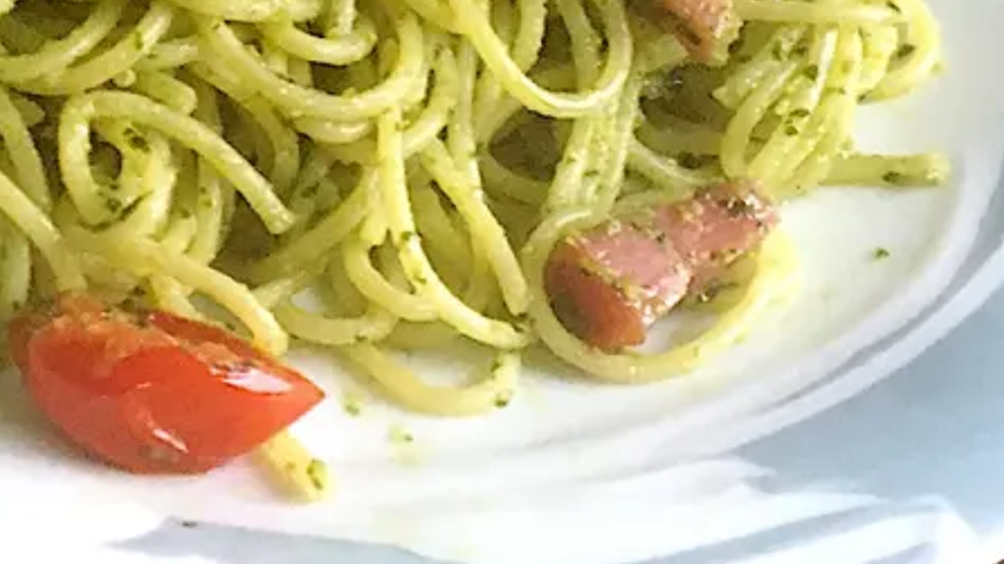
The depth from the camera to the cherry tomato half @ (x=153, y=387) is 36.4 centimeters.
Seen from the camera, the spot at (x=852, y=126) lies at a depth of 42.3 centimeters.
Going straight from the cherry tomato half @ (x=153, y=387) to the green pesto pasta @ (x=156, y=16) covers 6.4 centimeters.
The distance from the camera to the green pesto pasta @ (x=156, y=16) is 41.2 centimeters.
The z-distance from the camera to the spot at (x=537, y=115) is 43.3 centimeters.
